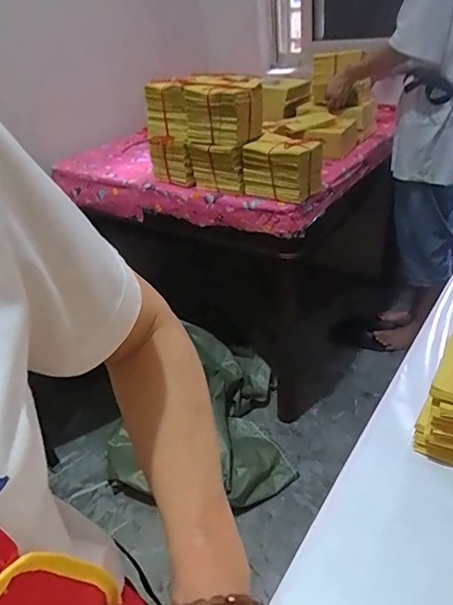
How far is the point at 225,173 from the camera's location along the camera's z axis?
123.5 cm

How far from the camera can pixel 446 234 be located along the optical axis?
62.59 inches

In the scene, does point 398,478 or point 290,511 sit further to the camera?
point 290,511

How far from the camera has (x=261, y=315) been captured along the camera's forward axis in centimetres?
212.3

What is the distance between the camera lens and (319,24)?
1.94 meters

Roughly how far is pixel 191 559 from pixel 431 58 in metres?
1.23

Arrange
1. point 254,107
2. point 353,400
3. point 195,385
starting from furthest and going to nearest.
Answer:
point 353,400, point 254,107, point 195,385

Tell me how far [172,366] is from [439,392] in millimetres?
243

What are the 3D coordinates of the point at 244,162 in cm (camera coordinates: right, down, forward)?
(4.7, -36.4, 120.9)

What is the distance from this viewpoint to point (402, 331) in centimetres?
197.3

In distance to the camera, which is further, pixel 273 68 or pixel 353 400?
pixel 273 68

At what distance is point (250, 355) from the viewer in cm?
173.7

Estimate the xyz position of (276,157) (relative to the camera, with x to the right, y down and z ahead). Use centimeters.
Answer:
(12.1, -35.2, 113.2)

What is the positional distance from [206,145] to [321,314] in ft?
3.46

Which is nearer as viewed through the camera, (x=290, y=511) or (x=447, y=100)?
(x=447, y=100)

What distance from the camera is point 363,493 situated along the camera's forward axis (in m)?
0.42

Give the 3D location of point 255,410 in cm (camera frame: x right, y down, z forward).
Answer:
(10.8, 39.6, 171.1)

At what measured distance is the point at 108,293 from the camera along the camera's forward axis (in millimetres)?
268

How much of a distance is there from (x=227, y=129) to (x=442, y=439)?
965 millimetres

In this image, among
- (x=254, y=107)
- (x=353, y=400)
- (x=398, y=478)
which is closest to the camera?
(x=398, y=478)

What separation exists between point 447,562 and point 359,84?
1.37m

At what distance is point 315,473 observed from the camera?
1.44 meters

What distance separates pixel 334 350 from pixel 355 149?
0.94 meters
